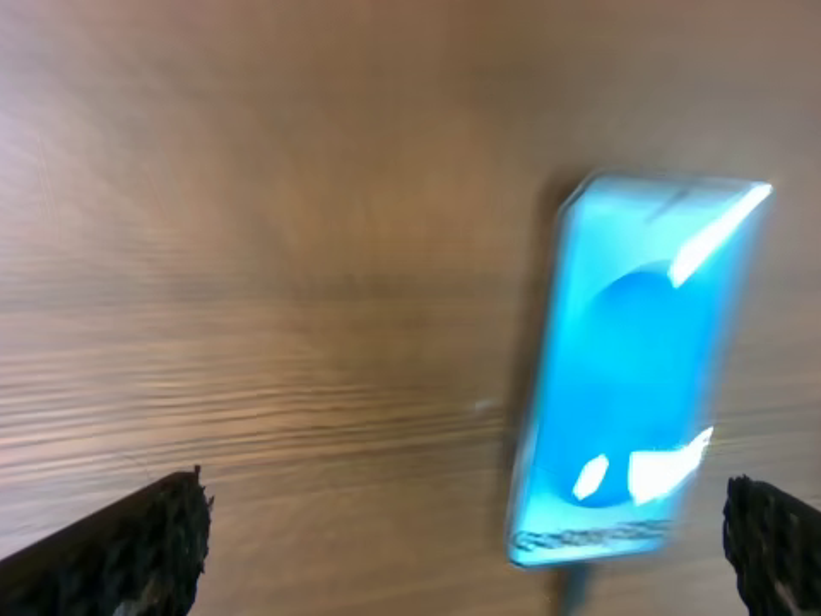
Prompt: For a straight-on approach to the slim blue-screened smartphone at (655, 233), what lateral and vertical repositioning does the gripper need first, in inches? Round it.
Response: Right by 2 inches, up by 1 inch

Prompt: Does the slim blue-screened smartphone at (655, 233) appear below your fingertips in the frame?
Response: No

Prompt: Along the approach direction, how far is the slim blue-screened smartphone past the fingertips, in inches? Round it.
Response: 4 inches

